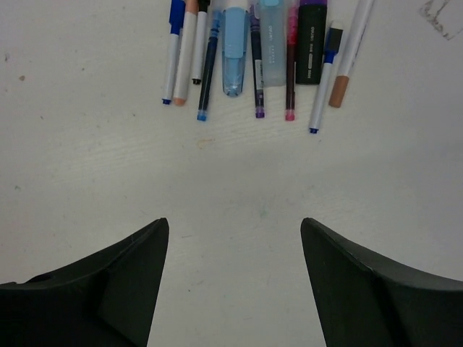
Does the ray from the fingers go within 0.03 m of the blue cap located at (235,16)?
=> Yes
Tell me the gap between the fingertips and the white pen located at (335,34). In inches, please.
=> About 9.0 in straight-line.
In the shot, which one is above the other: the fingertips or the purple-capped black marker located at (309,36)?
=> The purple-capped black marker located at (309,36) appears above the fingertips in the shot.
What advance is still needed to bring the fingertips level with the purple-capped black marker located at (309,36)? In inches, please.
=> About 8.0 in.
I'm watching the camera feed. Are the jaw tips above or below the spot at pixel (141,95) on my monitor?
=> The jaw tips appear below the spot at pixel (141,95) in the photo.
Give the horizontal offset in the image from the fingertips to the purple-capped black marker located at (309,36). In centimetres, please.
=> Estimate: 7.2 cm to the right.
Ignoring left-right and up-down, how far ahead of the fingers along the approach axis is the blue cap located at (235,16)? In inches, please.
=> It's 8.7 in.
